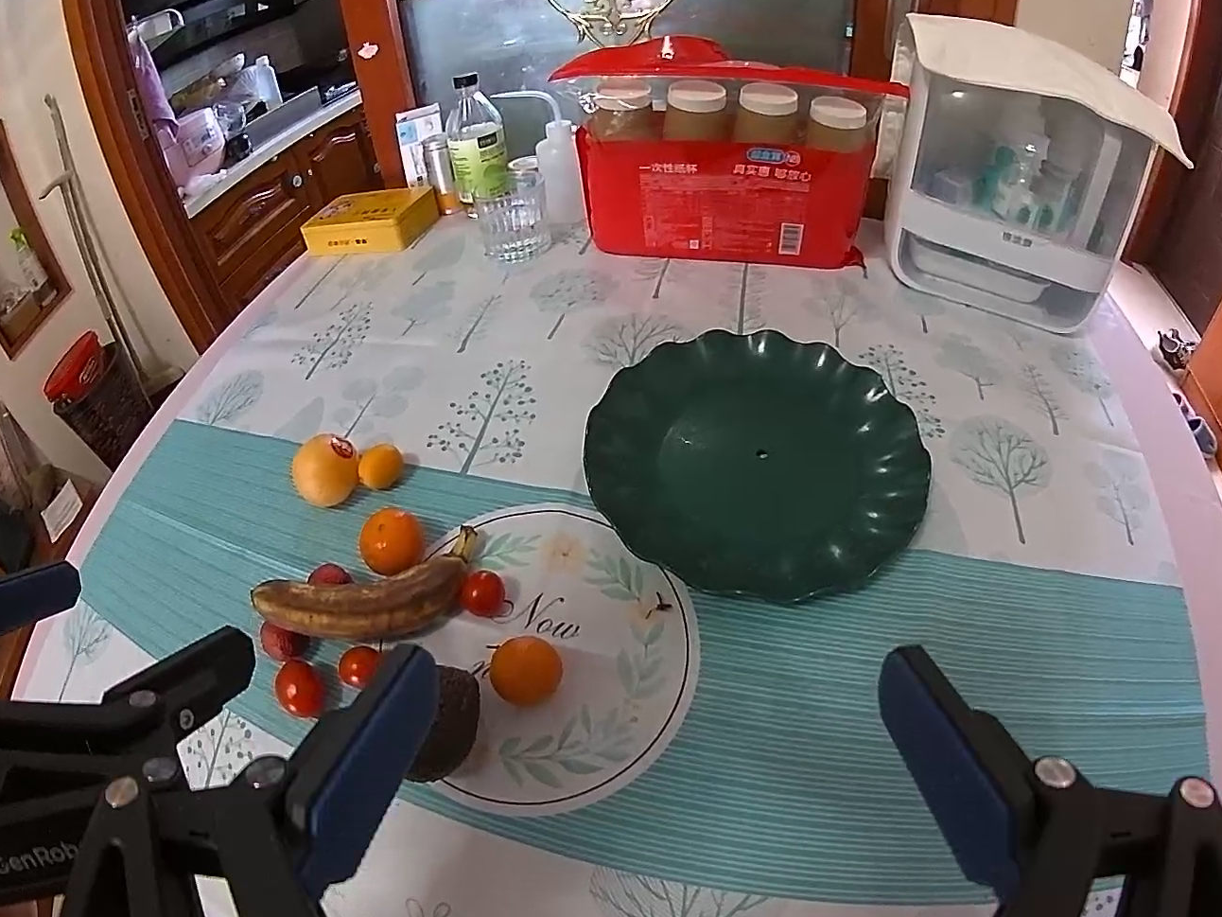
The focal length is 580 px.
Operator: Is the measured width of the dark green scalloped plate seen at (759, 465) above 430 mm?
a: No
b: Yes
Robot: a
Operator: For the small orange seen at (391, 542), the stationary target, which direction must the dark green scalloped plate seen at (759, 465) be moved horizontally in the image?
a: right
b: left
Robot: b
